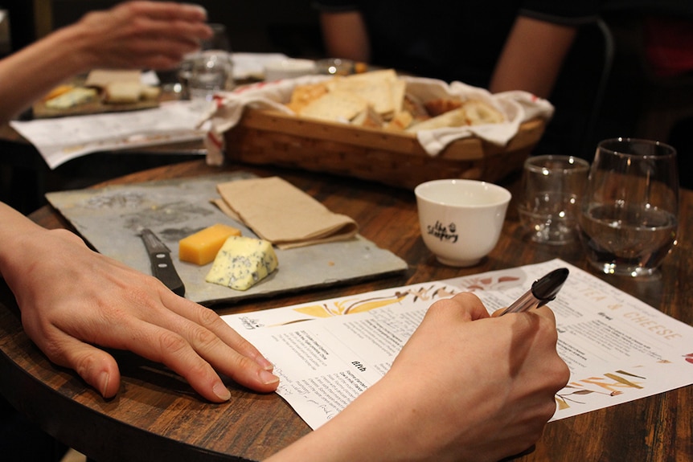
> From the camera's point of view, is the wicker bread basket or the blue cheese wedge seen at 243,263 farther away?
the wicker bread basket
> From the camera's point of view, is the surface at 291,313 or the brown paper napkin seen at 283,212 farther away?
the brown paper napkin seen at 283,212
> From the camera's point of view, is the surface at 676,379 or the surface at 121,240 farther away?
the surface at 121,240
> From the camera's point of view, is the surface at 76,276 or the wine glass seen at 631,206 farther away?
the wine glass seen at 631,206
